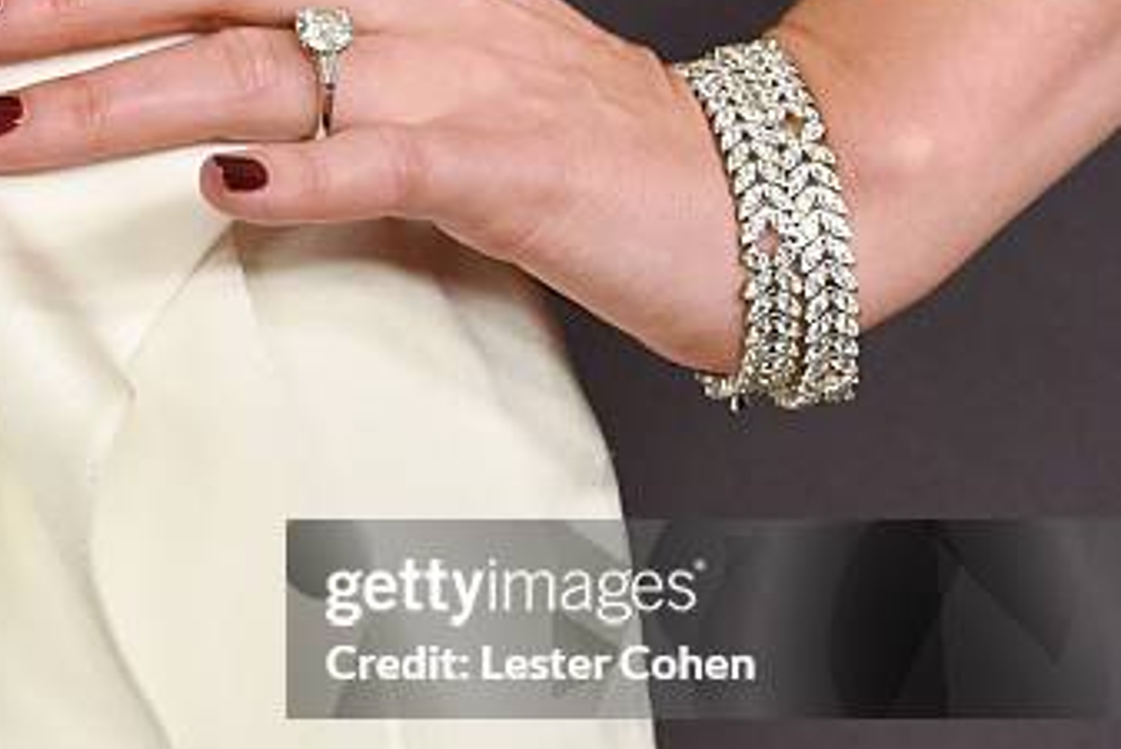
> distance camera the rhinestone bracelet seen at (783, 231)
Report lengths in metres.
0.870
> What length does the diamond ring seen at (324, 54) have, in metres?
0.023
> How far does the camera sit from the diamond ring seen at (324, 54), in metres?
0.815
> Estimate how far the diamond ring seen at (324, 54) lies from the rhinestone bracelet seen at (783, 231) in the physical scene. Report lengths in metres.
0.109
